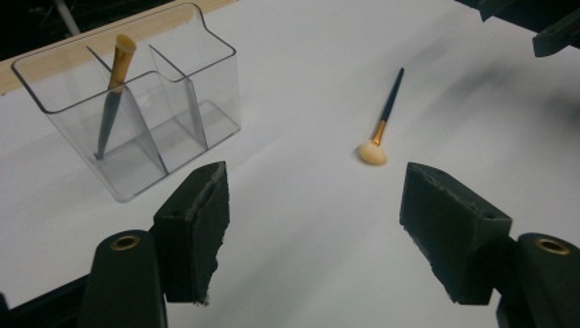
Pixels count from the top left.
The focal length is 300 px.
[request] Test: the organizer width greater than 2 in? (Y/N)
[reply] Y
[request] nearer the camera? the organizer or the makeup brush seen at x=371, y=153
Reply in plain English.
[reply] In this photo, of the organizer and the makeup brush seen at x=371, y=153, the one closer to the camera is the organizer.
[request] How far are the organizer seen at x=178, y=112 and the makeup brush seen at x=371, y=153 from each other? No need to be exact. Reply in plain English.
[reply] From the organizer seen at x=178, y=112 to the makeup brush seen at x=371, y=153 it is 7 in.
